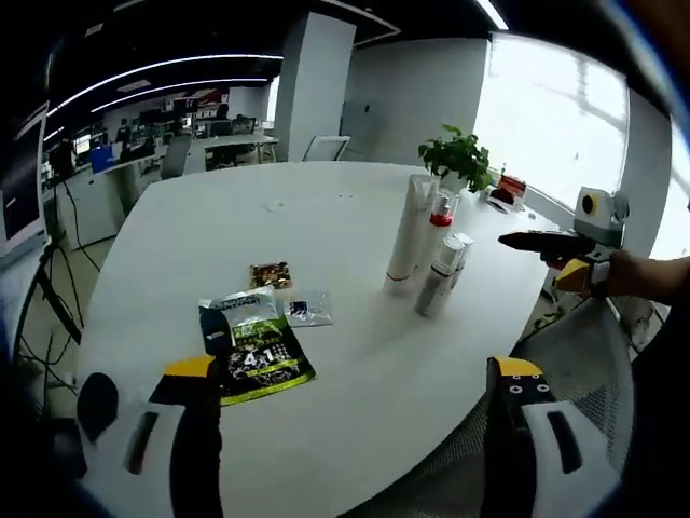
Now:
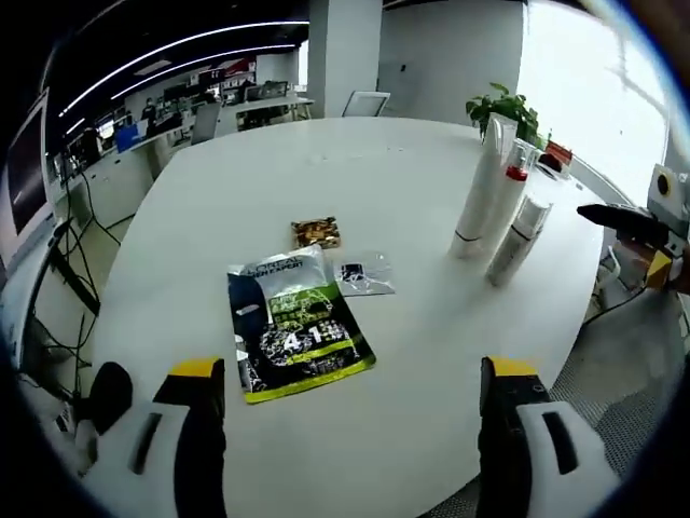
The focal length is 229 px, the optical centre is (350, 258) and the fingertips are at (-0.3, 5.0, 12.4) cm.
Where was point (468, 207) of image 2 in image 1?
[395, 253]
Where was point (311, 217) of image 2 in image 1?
[266, 261]
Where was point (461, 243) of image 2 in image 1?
[392, 282]
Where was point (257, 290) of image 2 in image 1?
[223, 320]
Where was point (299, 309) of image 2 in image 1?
[256, 335]
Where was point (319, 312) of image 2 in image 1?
[272, 338]
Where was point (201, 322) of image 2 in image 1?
[174, 344]
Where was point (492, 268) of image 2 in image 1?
[417, 302]
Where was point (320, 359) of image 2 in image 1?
[272, 374]
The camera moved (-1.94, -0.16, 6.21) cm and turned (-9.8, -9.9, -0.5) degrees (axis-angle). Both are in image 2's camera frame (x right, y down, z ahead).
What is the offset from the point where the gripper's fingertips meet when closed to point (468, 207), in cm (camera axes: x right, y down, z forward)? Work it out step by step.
Same point in image 1: (395, 253)
Lens distortion: too large to triangulate
Depth ≈ 23.6 cm
Right of the camera ≈ 13.7 cm
Down from the camera ≈ -5.9 cm
From the fingertips = (right, down, depth) - fingertips = (13.7, -5.9, 23.6) - (-0.3, 5.0, 12.4) = (14.0, -10.9, 11.2) cm
Between the fingers? no
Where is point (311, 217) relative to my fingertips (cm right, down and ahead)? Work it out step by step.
Same point in image 1: (266, 261)
Lens distortion: small
Without the rotation = (266, 261) rotated by (9.8, 9.9, 0.5) degrees = (308, 222)
Disparity in y = 222 - 217 = 5 px, too small to triangulate
Depth ≈ 33.4 cm
Right of the camera ≈ -5.9 cm
Down from the camera ≈ -6.2 cm
From the fingertips = (right, down, depth) - fingertips = (-5.9, -6.2, 33.4) - (-0.3, 5.0, 12.4) = (-5.6, -11.2, 21.0) cm
Between the fingers? no
